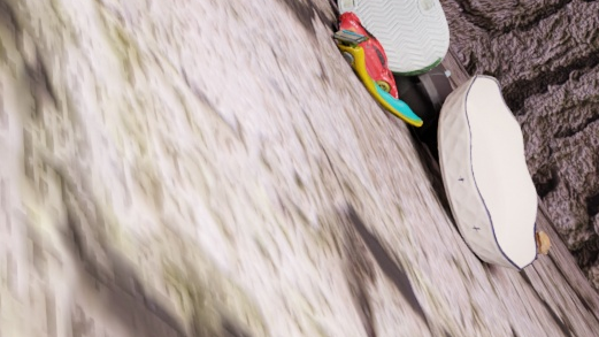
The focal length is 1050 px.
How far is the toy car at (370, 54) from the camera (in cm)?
106.1
